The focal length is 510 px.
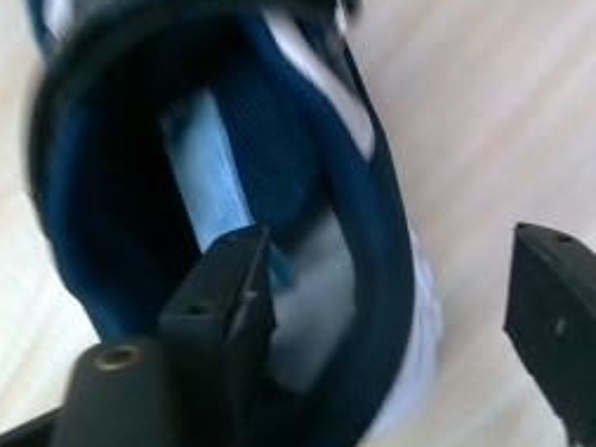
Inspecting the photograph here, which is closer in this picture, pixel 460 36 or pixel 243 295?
pixel 243 295

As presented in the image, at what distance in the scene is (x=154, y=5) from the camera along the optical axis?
9.2 cm

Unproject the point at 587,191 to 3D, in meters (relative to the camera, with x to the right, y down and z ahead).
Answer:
(0.103, -0.011, 0.173)

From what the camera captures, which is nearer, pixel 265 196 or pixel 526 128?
pixel 265 196

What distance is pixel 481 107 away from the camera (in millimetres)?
174

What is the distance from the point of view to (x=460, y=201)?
0.18 meters

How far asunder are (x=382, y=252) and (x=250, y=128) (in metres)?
0.05

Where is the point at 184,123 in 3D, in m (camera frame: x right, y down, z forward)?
(-0.032, -0.029, 0.150)

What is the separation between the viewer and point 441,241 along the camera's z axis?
18.1 centimetres

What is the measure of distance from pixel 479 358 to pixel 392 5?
0.427 ft

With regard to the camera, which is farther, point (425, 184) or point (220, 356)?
point (425, 184)

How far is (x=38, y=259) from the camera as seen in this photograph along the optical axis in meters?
0.20

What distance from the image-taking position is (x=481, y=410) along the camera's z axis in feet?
0.61

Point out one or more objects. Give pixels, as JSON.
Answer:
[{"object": "sneaker", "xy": [232, 184]}]

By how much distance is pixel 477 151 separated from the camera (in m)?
0.18

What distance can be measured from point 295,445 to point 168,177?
0.09 metres

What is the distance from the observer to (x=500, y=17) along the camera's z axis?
0.17 meters

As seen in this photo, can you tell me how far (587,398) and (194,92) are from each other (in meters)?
0.12
